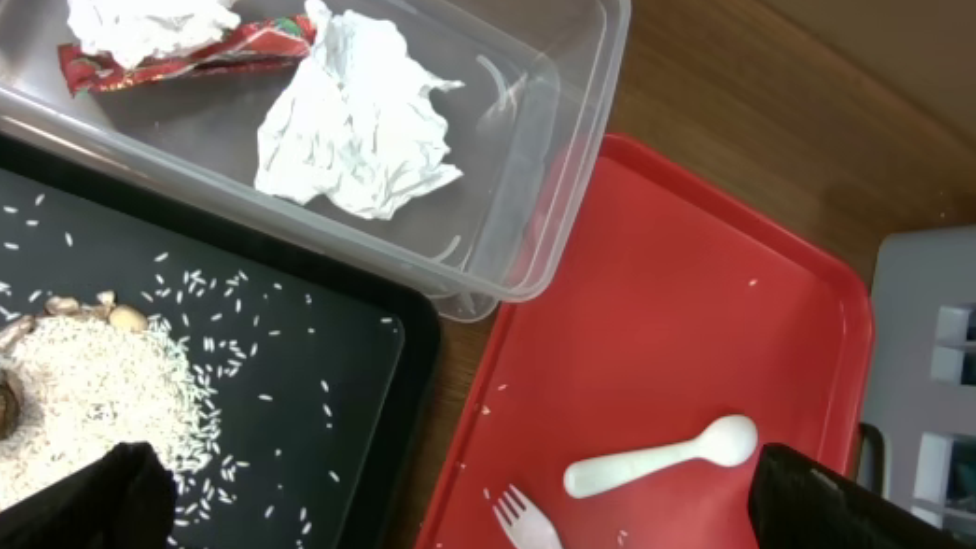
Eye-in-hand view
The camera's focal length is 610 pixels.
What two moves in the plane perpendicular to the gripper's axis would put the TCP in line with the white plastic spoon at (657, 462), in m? right 0.127 meters; down 0.217 meters
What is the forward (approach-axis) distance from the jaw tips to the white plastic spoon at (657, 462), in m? 0.224 meters
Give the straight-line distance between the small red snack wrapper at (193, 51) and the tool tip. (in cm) 28.9 centimeters
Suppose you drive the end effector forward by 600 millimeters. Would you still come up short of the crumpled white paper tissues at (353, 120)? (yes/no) no
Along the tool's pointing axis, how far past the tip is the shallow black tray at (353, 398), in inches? 7.9 inches
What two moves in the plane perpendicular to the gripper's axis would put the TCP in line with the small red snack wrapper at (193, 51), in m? left 0.137 meters; up 0.033 meters
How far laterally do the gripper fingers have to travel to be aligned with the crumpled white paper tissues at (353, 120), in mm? left 61 millimeters
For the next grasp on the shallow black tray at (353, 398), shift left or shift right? left
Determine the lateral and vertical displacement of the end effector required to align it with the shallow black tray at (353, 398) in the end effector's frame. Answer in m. left 0.061 meters; down 0.147 meters
